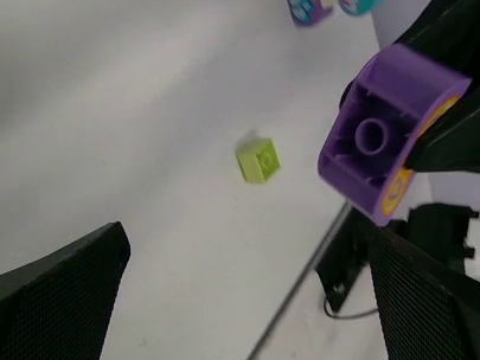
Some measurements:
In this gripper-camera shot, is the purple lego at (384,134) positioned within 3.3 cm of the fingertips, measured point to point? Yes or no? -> No.
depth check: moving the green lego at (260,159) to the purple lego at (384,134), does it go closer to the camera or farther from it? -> Closer.
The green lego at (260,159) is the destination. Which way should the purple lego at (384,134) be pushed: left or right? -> Left.
